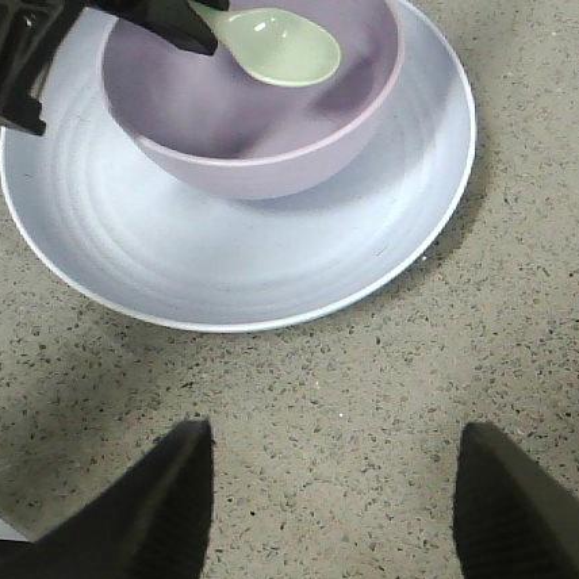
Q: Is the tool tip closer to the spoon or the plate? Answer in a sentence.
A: In the comparison of the spoon and the plate, the gripper's nearest is the plate.
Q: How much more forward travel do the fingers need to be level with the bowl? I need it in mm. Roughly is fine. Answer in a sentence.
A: In the gripper's forward direction, the gap from the tips to the bowl measures 239 millimetres.
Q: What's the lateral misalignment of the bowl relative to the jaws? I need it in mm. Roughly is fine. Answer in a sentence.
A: The lateral move that lines the hand up with the bowl is 46 millimetres left.
